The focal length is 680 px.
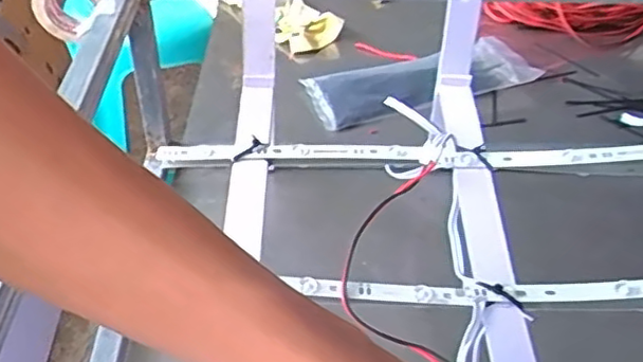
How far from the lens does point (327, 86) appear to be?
2.609ft

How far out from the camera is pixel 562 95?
800 millimetres

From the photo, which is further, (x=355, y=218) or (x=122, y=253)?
(x=355, y=218)

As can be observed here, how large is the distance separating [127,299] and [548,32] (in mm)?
801

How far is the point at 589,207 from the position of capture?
0.672m

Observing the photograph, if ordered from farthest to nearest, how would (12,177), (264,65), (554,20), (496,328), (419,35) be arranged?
(419,35) > (554,20) > (264,65) > (496,328) > (12,177)

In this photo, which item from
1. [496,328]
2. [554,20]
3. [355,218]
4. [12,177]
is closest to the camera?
[12,177]

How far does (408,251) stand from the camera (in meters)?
0.622

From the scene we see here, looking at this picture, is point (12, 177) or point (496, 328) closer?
point (12, 177)

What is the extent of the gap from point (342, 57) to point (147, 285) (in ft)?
2.346

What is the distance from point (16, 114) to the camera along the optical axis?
0.715ft

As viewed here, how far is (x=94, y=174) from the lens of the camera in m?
0.220

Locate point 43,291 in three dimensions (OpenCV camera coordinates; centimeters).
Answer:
(-9.3, 3.7, 22.7)

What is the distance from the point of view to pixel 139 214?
21.9cm

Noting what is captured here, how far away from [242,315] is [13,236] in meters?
0.077

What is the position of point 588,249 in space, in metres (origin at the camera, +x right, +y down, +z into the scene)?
(0.276, 0.070, 0.699)

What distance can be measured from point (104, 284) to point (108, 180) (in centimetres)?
3.3

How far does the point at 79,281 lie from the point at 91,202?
0.085ft

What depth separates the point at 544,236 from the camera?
0.713 meters

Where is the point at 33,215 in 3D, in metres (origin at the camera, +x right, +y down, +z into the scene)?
(-0.091, 0.011, 0.214)

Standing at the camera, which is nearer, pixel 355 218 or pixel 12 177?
pixel 12 177

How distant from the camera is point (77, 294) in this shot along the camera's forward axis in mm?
222
